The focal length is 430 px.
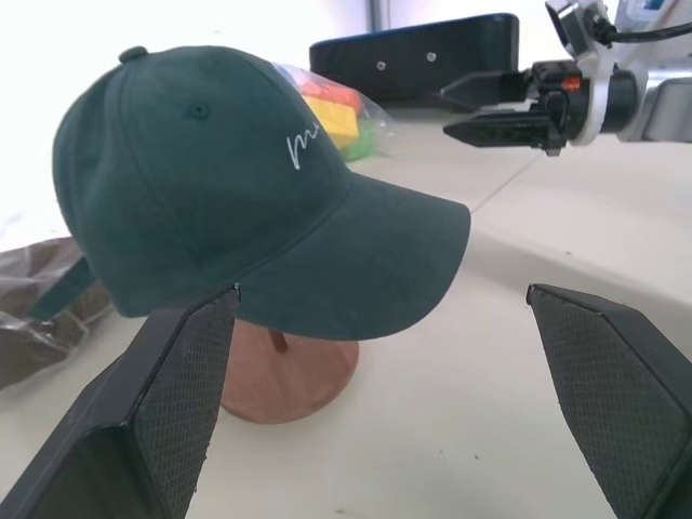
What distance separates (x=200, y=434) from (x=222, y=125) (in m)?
0.16

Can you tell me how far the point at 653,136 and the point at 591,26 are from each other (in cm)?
9.9

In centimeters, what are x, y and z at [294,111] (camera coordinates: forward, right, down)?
(22.2, -2.7, -7.9)

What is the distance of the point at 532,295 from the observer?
10.4 centimetres

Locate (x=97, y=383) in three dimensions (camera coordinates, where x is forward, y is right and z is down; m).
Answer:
(0.063, -0.037, 0.018)

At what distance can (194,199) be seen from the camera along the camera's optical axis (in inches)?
7.56

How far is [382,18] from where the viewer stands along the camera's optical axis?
1063 mm

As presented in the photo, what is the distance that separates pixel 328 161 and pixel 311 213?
0.03 metres

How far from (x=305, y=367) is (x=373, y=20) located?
1003 millimetres

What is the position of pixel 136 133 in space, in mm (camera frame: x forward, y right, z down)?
(189, -94, -58)

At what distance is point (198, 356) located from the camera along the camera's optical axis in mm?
76

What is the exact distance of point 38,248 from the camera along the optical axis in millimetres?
480

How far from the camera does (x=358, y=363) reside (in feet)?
1.21

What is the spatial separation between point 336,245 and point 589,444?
163 mm

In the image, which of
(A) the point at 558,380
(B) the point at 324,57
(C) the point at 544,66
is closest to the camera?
(A) the point at 558,380

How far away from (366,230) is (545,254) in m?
0.28

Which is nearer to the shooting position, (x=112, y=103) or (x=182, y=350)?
(x=182, y=350)

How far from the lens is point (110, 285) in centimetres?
21.0

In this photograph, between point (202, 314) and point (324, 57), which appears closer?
point (202, 314)

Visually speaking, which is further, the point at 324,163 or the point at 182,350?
the point at 324,163

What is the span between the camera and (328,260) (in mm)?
223

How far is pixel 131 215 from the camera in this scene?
192 mm

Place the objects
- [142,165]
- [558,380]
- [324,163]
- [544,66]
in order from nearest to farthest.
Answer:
[558,380], [142,165], [324,163], [544,66]
